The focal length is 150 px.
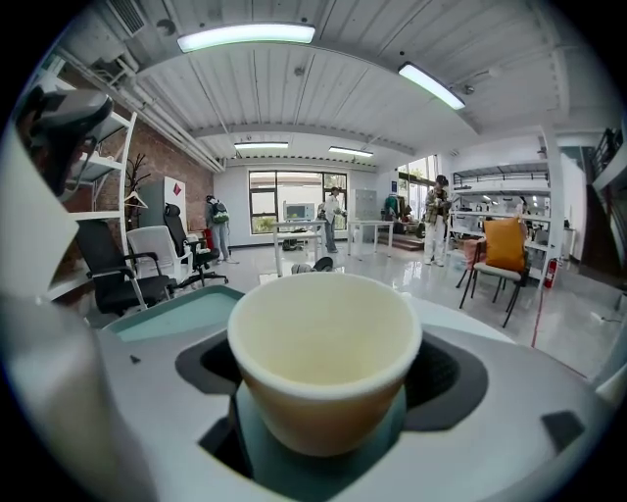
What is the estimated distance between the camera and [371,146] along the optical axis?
3.52 metres

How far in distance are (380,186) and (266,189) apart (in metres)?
4.19

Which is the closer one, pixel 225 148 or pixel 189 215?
pixel 189 215

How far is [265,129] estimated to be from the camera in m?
2.48

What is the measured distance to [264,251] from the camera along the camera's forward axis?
4.01 meters

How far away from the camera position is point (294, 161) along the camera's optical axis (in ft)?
14.32

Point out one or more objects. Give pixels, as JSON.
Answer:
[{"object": "cup", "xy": [322, 343]}, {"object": "tray", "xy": [176, 312]}]

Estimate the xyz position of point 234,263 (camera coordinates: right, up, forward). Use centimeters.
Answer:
(-181.3, -28.4, 292.1)

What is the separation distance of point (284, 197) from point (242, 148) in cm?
198.6

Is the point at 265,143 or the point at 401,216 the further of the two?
the point at 401,216

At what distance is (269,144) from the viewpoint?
2779 mm

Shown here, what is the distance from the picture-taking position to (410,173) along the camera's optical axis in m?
4.79

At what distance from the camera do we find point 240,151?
3.51m

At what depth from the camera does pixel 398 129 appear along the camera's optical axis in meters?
2.59

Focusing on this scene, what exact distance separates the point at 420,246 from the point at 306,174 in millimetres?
4242

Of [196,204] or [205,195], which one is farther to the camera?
[205,195]

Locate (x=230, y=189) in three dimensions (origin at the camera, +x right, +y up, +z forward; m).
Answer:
(-2.845, 1.945, 4.165)

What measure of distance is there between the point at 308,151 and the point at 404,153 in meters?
2.79
